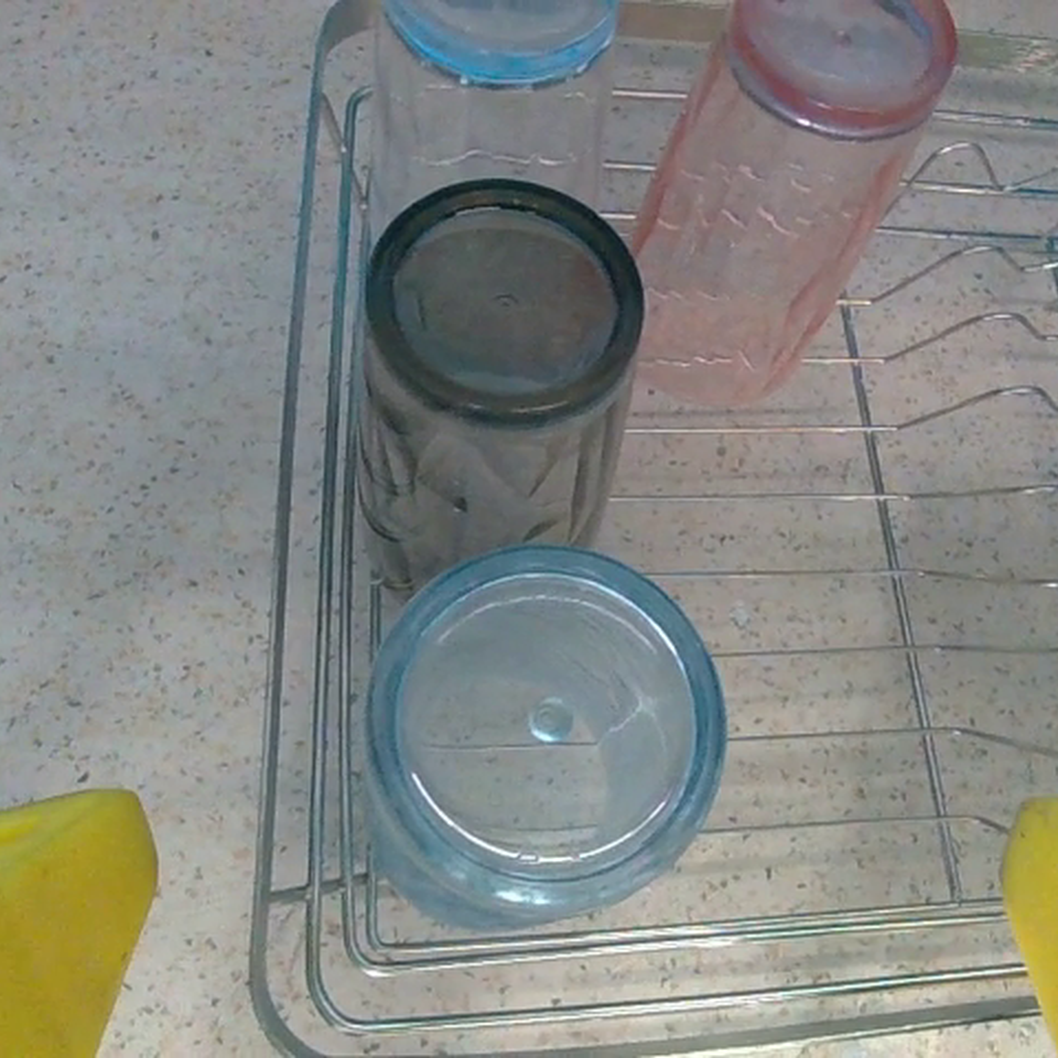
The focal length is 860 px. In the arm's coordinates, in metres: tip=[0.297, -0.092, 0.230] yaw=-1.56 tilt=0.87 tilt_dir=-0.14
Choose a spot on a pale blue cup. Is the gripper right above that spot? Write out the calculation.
Pale blue cup: at (547, 726)
Where the gripper would land: (519, 852)
Offset right in the image ≈ 0.004 m
Offset up in the image ≈ 0.022 m
Image right, in the arm's axes = (cos(yaw), sin(yaw)) = (cos(-1.56), sin(-1.56)) = (0.011, -1.000)
Image up, in the arm's axes = (-sin(yaw), cos(yaw)) = (1.000, 0.011)
Move = offset right * image right + offset up * image up = 0.004 * (0.011, -1.000) + 0.022 * (1.000, 0.011) = (0.022, -0.004) m
Target = tip + move = (0.297, -0.092) + (0.022, -0.004) = (0.319, -0.096) m
Length of the move = sqrt(0.022^2 + (-0.004)^2) = 0.022 m
Lined up (within 0.02 m)? 0.022 >= 0.02, so no
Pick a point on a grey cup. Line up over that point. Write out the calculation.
Grey cup: at (503, 364)
Where the gripper would land: (519, 852)
Offset right in the image ≈ -0.006 m
Offset up in the image ≈ 0.096 m
Image right, in the arm's axes = (cos(yaw), sin(yaw)) = (cos(-1.56), sin(-1.56)) = (0.011, -1.000)
Image up, in the arm's axes = (-sin(yaw), cos(yaw)) = (1.000, 0.011)
Move = offset right * image right + offset up * image up = -0.006 * (0.011, -1.000) + 0.096 * (1.000, 0.011) = (0.096, 0.007) m
Target = tip + move = (0.297, -0.092) + (0.096, 0.007) = (0.393, -0.085) m
Length of the move = sqrt(0.096^2 + 0.007^2) = 0.096 m
Lined up before moving (within 0.02 m)? 0.096 >= 0.02, so no
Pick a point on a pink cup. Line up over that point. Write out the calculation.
Pink cup: at (794, 199)
Where the gripper would land: (519, 852)
Offset right in the image ≈ 0.074 m
Offset up in the image ≈ 0.171 m
Image right, in the arm's axes = (cos(yaw), sin(yaw)) = (cos(-1.56), sin(-1.56)) = (0.011, -1.000)
Image up, in the arm's axes = (-sin(yaw), cos(yaw)) = (1.000, 0.011)
Move = offset right * image right + offset up * image up = 0.074 * (0.011, -1.000) + 0.171 * (1.000, 0.011) = (0.172, -0.072) m
Target = tip + move = (0.297, -0.092) + (0.172, -0.072) = (0.469, -0.164) m
Length of the move = sqrt(0.172^2 + (-0.072)^2) = 0.186 m
Lined up before moving (within 0.02 m)? 0.186 >= 0.02, so no
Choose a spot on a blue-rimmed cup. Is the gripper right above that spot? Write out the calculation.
Blue-rimmed cup: at (497, 45)
Where the gripper would land: (519, 852)
Offset right in the image ≈ -0.011 m
Offset up in the image ≈ 0.184 m
Image right, in the arm's axes = (cos(yaw), sin(yaw)) = (cos(-1.56), sin(-1.56)) = (0.011, -1.000)
Image up, in the arm's axes = (-sin(yaw), cos(yaw)) = (1.000, 0.011)
Move = offset right * image right + offset up * image up = -0.011 * (0.011, -1.000) + 0.184 * (1.000, 0.011) = (0.184, 0.013) m
Target = tip + move = (0.297, -0.092) + (0.184, 0.013) = (0.481, -0.079) m
Length of the move = sqrt(0.184^2 + 0.013^2) = 0.184 m
Lined up (within 0.02 m)? 0.184 >= 0.02, so no
